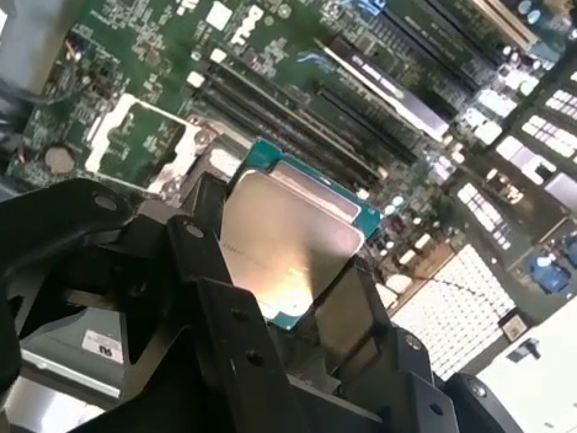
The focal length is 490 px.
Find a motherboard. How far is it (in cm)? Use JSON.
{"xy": [346, 63], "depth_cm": 26.0}
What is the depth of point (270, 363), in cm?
7.9
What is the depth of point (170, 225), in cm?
11.1
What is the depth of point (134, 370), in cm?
9.7
